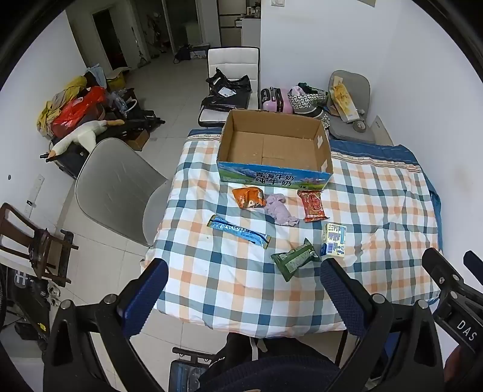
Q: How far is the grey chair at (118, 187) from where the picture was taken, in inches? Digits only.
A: 28
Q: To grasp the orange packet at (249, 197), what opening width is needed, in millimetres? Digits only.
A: 91
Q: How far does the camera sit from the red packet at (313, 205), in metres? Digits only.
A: 0.55
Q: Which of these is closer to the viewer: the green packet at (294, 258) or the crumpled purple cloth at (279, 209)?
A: green packet
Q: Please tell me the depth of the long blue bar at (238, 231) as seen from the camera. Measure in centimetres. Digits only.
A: 52
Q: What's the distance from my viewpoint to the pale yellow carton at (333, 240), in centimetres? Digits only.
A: 48
